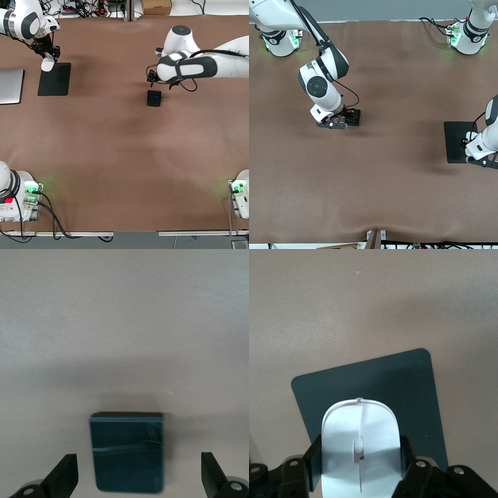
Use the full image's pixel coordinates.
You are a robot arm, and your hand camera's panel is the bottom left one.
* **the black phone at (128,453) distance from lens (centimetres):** 20.2
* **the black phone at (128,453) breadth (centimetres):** 6.9
